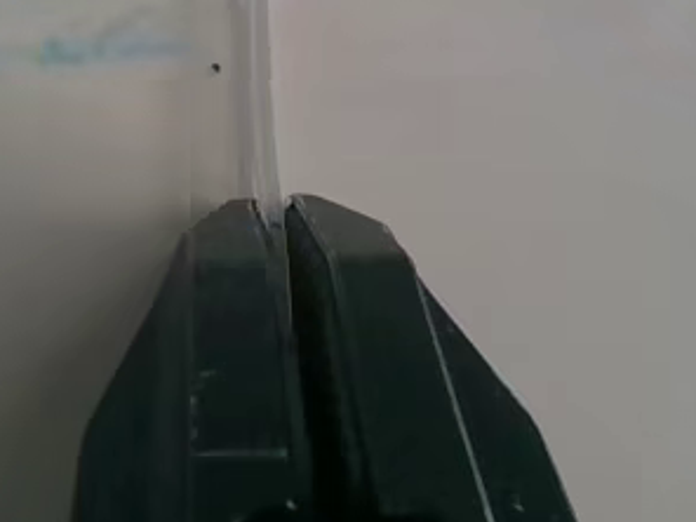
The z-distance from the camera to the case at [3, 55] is 11.8 centimeters.
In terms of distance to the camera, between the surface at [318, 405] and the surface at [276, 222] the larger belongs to the surface at [276, 222].
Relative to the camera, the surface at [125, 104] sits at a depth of 11.7 centimeters.
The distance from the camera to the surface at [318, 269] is 7.8 centimeters.
